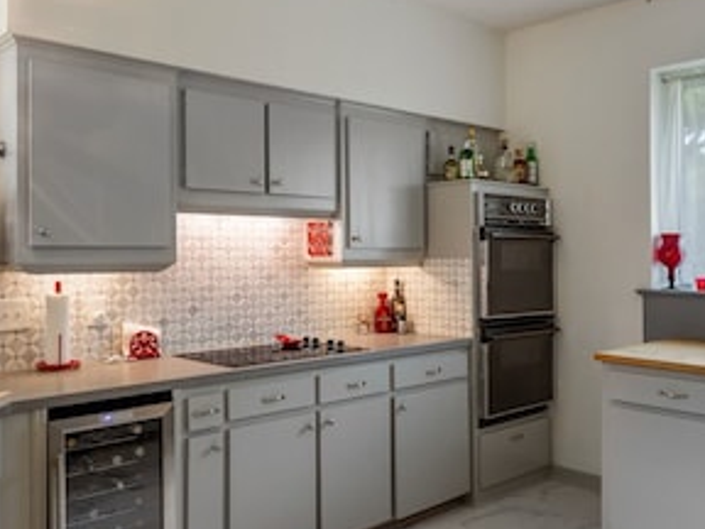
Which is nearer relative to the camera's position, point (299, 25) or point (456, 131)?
point (299, 25)

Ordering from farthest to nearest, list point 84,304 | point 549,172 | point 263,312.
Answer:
1. point 549,172
2. point 263,312
3. point 84,304

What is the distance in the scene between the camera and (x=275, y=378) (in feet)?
9.93

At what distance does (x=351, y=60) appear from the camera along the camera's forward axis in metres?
3.69

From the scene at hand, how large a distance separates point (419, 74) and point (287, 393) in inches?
78.0

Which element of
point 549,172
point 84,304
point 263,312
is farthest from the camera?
point 549,172

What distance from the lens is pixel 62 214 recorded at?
2.74 metres

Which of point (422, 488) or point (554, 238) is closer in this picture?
point (422, 488)

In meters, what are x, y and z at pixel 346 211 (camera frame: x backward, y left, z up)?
(-3.68, 0.03, 0.27)

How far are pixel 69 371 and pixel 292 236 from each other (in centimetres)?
135

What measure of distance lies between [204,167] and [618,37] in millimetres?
2439

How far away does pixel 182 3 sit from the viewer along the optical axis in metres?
3.07

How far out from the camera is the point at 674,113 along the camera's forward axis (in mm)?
3912

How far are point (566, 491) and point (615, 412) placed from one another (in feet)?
3.67

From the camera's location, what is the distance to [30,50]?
2679 millimetres

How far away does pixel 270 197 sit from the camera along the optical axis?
3396mm

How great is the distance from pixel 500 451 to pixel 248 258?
69.1 inches

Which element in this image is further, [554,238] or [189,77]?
[554,238]

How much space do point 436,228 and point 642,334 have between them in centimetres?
125

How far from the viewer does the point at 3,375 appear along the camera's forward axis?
9.18ft

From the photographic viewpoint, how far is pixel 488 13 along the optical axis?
13.8 ft

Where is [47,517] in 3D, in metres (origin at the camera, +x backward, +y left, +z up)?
(-2.42, 1.00, -0.83)

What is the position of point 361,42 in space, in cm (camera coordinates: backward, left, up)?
(-374, -5, 115)
